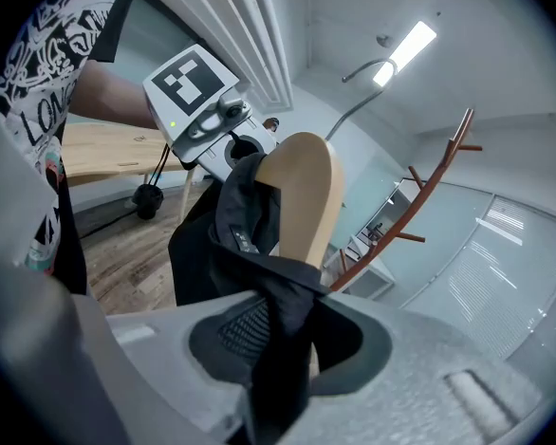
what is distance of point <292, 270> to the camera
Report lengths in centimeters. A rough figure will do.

The depth is 9 cm.

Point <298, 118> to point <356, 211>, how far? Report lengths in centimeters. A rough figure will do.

Around 235 cm, point to point.

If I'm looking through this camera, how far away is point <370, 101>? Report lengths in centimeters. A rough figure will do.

Close to 204 cm.

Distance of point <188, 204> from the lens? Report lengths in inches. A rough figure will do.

68 in from the camera.

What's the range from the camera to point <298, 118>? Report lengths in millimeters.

It's 2494 mm away.

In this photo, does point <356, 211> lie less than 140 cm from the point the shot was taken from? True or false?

False

